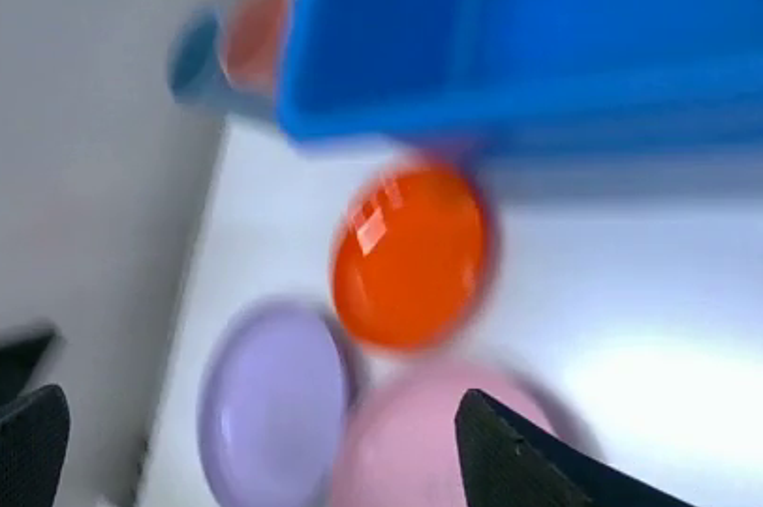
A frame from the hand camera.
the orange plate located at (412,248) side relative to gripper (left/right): right
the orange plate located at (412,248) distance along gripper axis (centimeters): 32
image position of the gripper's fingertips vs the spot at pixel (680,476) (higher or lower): higher
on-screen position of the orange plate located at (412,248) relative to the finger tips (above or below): above
